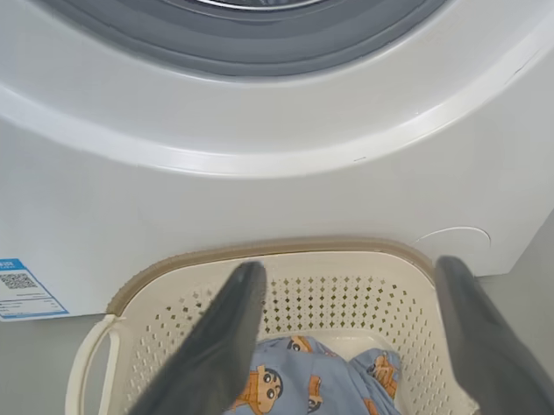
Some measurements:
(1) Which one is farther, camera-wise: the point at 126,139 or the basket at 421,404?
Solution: basket at 421,404
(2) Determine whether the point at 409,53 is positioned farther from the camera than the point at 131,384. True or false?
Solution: False
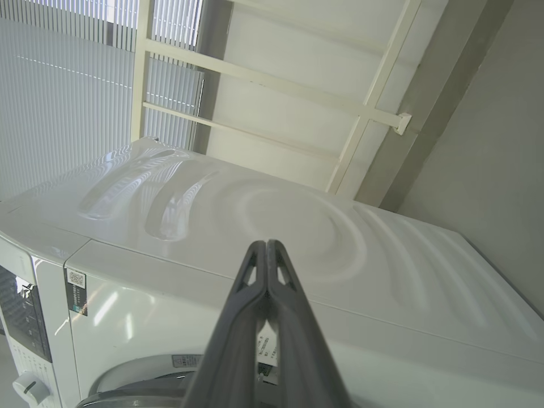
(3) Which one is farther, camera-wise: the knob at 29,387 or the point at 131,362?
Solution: knob at 29,387
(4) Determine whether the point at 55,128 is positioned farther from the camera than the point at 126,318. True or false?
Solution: True
